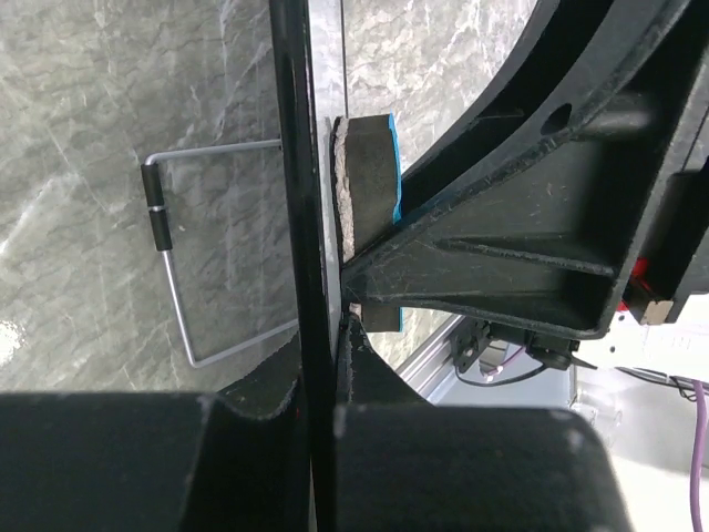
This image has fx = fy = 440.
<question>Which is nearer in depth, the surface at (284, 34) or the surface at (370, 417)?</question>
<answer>surface at (370, 417)</answer>
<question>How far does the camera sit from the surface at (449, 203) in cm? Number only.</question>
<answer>12.0</answer>
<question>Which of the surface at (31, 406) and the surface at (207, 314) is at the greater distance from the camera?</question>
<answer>surface at (207, 314)</answer>
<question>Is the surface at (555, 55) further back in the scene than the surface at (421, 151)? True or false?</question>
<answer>false</answer>
